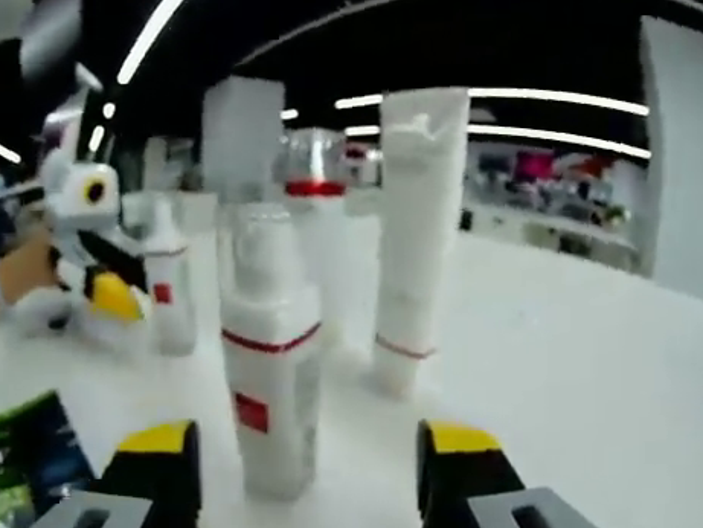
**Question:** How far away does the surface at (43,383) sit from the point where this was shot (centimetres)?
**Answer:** 14

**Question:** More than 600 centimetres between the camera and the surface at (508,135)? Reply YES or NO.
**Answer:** NO

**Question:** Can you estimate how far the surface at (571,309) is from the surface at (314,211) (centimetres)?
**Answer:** 36

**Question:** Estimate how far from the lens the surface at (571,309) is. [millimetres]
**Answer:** 355

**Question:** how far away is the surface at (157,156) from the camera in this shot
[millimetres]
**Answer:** 4072

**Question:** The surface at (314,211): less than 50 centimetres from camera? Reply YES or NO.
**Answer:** YES

